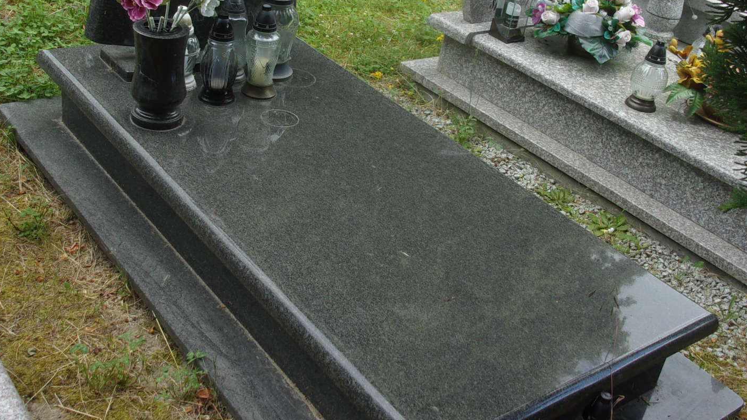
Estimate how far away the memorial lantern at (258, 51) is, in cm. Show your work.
Endpoints: (265, 3), (258, 99)
True span ≈ 27.2 cm
Apparent span = sqrt((265 - 258)^2 + (99 - 3)^2) = 96 px
Focal length ≈ 880 px
Distance from the camera = focal length * true span / apparent span = 880 * 27.2 / 96 = 249.3 cm
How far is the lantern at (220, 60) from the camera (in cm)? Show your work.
Endpoints: (219, 16), (217, 105)
True span ≈ 24.6 cm
Apparent span = sqrt((219 - 217)^2 + (105 - 16)^2) = 89 px
Distance from the camera = focal length * true span / apparent span = 880 * 24.6 / 89 = 243.2 cm
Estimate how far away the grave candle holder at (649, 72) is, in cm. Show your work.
Endpoints: (663, 42), (635, 110)
True span ≈ 24.1 cm
Apparent span = sqrt((663 - 635)^2 + (110 - 42)^2) = 74 px
Distance from the camera = focal length * true span / apparent span = 880 * 24.1 / 74 = 286.6 cm
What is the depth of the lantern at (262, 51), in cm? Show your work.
Endpoints: (265, 3), (258, 99)
True span ≈ 27.1 cm
Apparent span = sqrt((265 - 258)^2 + (99 - 3)^2) = 96 px
Distance from the camera = focal length * true span / apparent span = 880 * 27.1 / 96 = 248.4 cm
